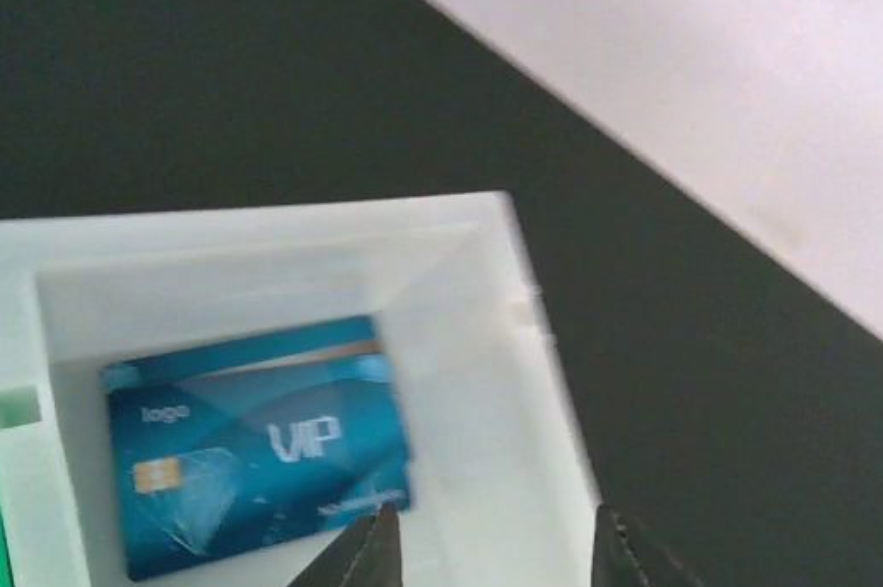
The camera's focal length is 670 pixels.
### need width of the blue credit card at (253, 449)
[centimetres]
About 8.6 cm

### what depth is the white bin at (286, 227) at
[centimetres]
About 15.2 cm

